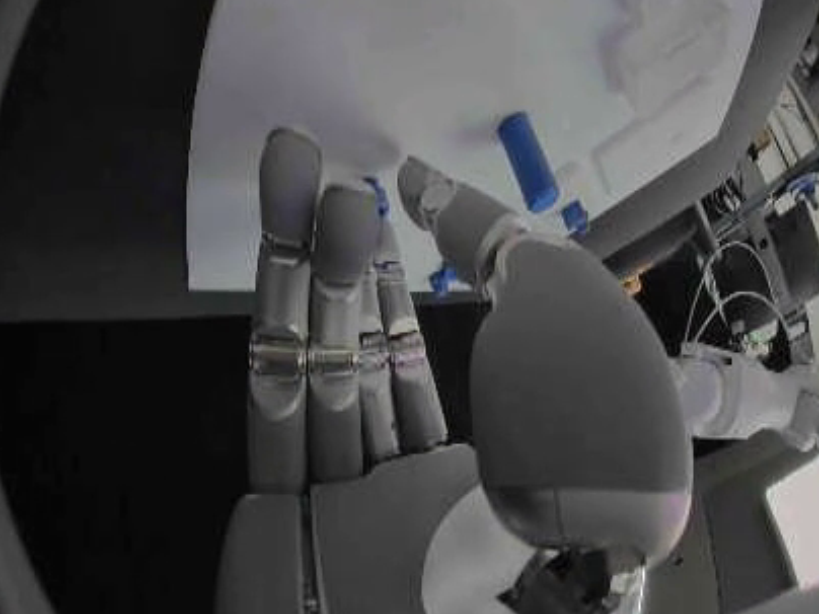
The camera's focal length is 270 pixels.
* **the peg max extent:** 0.042 metres.
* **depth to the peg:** 0.112 metres.
